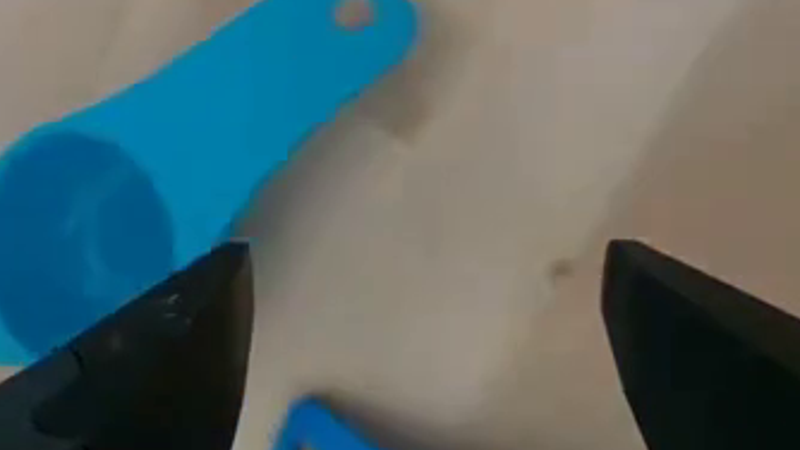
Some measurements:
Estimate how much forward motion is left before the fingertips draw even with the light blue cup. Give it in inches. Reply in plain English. I'd say 2.6 in.
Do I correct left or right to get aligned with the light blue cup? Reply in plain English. That's left.
